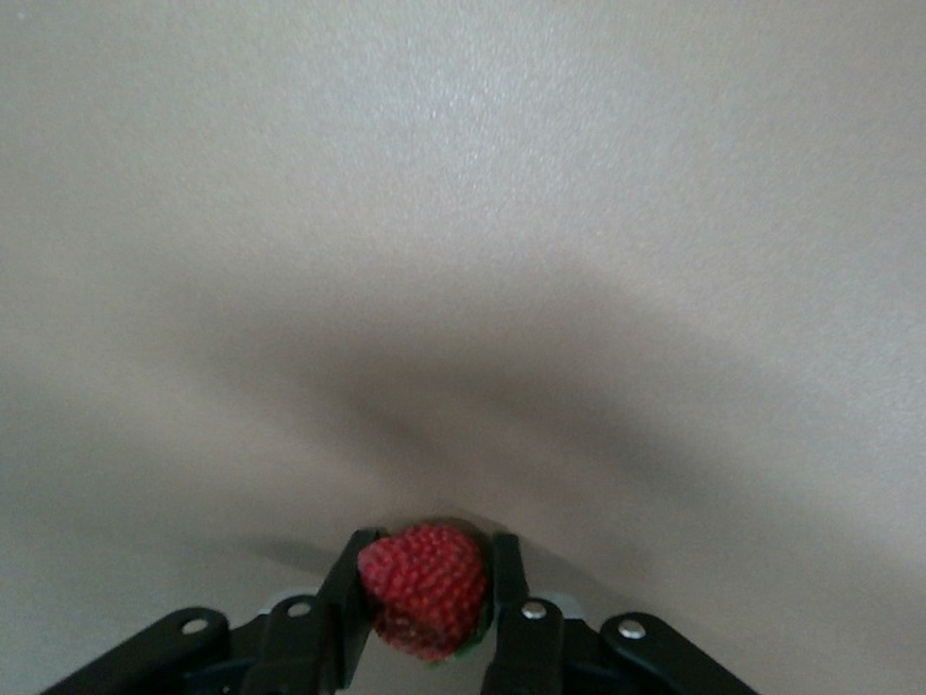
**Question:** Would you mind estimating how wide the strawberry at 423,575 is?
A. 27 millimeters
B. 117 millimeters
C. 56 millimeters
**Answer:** A

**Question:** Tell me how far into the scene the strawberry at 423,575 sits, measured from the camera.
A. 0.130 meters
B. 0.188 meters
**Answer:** A

